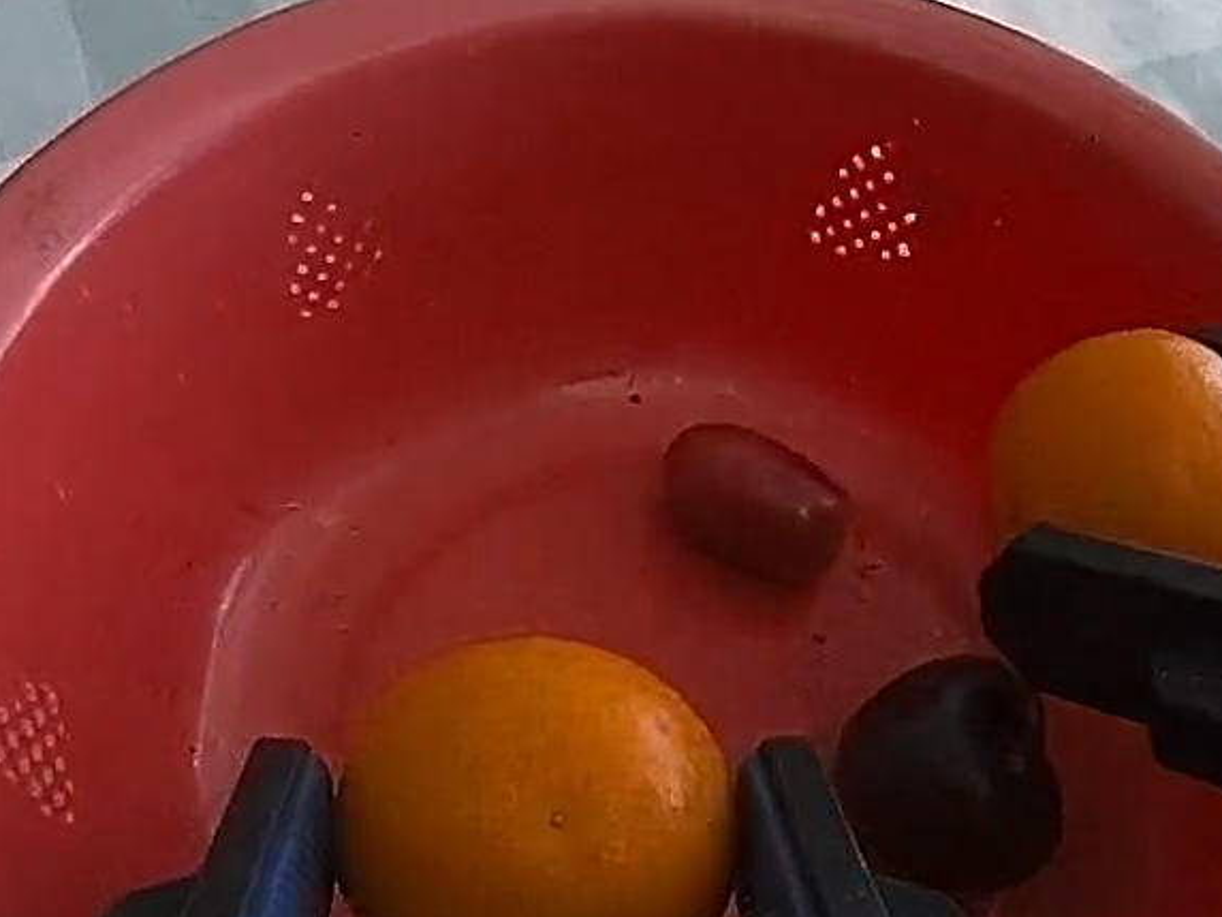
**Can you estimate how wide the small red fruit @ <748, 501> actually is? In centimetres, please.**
1.8 centimetres

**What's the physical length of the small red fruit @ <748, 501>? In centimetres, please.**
2.7 centimetres

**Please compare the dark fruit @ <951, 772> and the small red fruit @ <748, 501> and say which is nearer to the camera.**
the dark fruit

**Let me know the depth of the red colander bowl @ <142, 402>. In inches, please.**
6.1 inches

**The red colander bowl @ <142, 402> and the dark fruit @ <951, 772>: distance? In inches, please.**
4.2 inches

